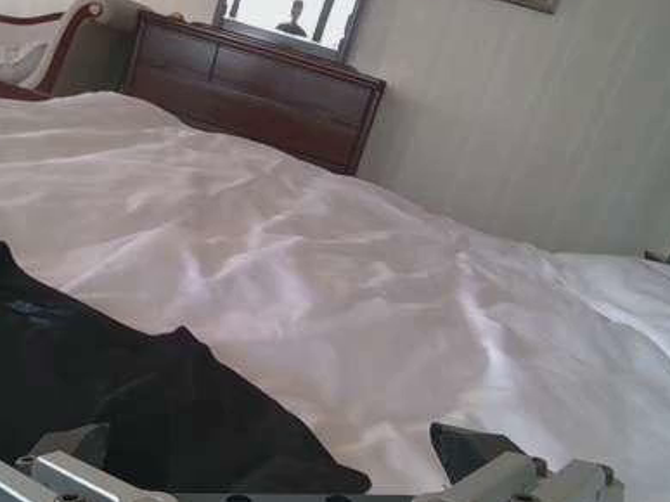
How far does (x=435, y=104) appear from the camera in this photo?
340.1 cm

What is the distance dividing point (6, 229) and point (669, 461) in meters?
0.582

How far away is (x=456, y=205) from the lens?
11.438 ft

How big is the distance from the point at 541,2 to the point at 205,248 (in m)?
3.003

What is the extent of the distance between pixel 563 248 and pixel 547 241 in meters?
0.083

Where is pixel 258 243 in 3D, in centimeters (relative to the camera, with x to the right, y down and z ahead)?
(-9.0, -0.9, 78.6)

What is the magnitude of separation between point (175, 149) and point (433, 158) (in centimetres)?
242.0

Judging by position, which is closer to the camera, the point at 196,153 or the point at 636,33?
the point at 196,153

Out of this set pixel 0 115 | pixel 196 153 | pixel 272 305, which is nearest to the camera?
pixel 272 305

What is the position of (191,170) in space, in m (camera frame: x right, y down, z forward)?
(-0.217, -0.121, 1.009)

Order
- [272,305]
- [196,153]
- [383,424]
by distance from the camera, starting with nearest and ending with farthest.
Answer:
[383,424], [272,305], [196,153]

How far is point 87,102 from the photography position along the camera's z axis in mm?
1306

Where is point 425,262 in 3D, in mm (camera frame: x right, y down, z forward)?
(129, 18, 1024)

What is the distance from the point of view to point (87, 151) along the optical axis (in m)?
0.968

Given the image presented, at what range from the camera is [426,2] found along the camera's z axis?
3308 mm

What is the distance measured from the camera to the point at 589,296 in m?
1.161

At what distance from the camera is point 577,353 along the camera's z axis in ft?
2.504

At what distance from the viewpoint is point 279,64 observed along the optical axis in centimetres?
295.8

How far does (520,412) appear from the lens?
1.832ft

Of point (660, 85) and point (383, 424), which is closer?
point (383, 424)

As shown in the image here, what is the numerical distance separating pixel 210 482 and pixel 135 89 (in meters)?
2.938

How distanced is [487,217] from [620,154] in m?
0.652

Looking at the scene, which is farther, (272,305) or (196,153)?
(196,153)
